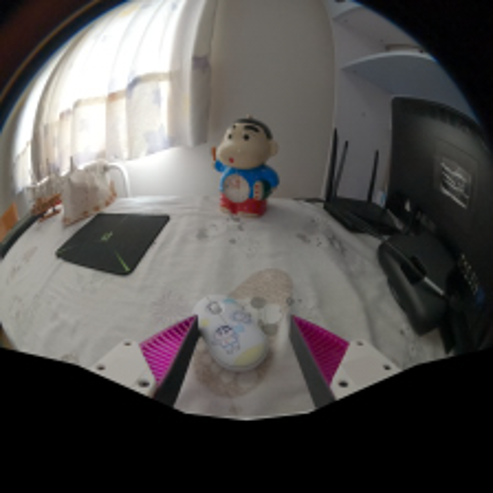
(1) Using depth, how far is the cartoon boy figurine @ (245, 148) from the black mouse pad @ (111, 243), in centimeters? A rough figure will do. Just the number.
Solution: 33
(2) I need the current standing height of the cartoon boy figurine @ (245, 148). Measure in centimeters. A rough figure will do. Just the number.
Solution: 20
